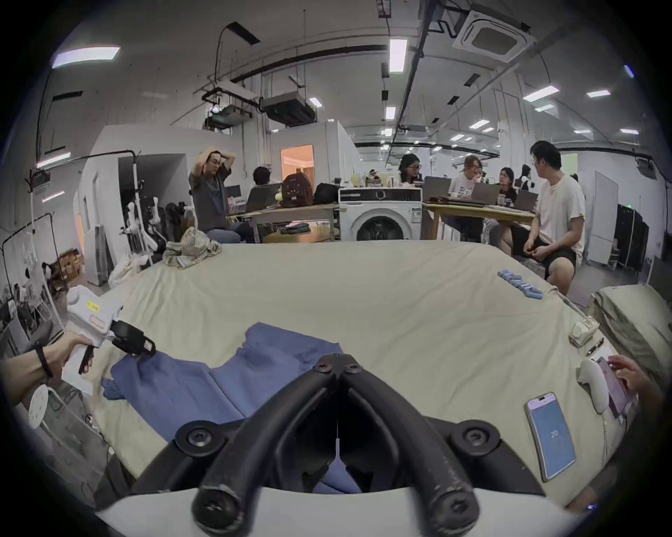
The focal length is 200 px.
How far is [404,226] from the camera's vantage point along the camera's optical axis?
1326 millimetres

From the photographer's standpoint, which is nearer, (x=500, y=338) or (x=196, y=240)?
(x=500, y=338)

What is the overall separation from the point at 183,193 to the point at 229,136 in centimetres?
235.1

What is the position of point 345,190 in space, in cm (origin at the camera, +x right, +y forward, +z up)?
(6.5, 131.6, 54.8)

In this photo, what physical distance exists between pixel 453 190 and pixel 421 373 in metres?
2.168

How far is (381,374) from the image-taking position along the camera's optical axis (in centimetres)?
28.5

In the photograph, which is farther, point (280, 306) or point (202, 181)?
point (202, 181)

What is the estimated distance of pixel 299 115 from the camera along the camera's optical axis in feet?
14.838

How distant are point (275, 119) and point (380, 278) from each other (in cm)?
604.3

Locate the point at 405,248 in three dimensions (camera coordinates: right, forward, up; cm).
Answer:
(32.1, 88.6, 9.5)

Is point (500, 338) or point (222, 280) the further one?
point (222, 280)

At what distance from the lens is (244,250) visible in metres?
1.016

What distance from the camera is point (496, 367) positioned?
0.798 feet

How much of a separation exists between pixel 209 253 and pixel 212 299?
539 mm

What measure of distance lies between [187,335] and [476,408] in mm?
585

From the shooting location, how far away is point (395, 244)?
953mm

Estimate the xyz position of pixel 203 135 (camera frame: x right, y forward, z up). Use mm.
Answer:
(-3561, 3778, 3580)

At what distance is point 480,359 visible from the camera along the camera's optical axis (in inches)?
10.61

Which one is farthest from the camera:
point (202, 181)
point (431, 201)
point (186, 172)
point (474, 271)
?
point (186, 172)

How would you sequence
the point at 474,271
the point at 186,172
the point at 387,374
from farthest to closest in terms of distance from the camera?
the point at 186,172 → the point at 474,271 → the point at 387,374

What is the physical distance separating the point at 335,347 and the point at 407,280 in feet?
1.098

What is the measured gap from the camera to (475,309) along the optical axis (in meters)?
0.402

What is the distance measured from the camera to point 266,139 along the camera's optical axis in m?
5.254
